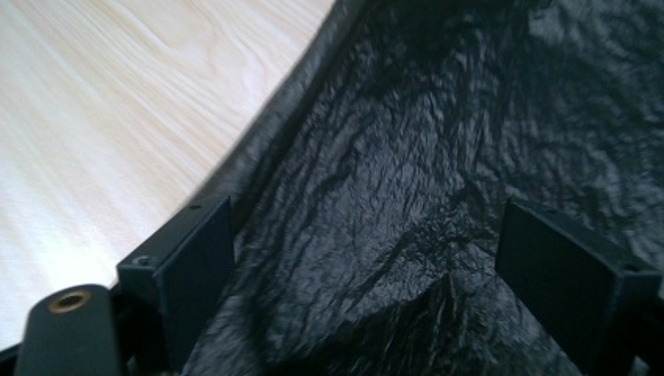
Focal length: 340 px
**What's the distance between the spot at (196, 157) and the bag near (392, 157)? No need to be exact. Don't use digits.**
three inches

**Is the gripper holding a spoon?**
No, there is nothing between the gripper's jaws that looks like a spoon.

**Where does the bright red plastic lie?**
The plastic is black, not red, and it lies over the light wooden surface.

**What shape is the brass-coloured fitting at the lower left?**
Round

